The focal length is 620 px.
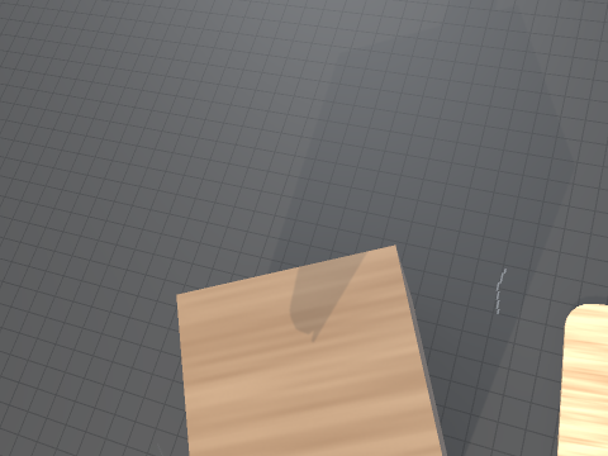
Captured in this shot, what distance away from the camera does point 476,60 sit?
239 mm

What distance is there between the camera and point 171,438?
8.49 inches

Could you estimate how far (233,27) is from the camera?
272 millimetres

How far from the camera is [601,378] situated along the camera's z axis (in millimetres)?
189

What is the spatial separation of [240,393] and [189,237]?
0.098 metres

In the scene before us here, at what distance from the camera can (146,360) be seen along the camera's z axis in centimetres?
22.8

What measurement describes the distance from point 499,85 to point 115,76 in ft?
0.534

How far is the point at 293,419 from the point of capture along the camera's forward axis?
14.9 centimetres

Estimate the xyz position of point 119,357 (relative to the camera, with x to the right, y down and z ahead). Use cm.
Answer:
(-6.7, 4.8, 23.1)

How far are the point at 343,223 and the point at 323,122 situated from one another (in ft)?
0.144

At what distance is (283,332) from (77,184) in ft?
0.472

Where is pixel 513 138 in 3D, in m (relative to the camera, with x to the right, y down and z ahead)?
(0.076, -0.032, 0.224)

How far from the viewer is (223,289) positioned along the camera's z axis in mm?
165

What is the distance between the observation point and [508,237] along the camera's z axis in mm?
212
